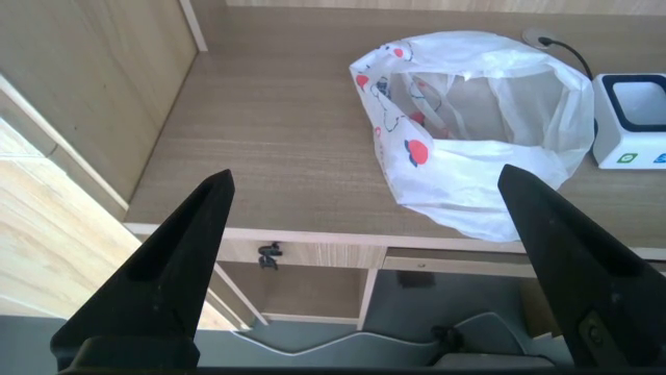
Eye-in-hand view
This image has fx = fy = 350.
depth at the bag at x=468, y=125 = 482 mm.
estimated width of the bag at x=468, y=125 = 295 mm.
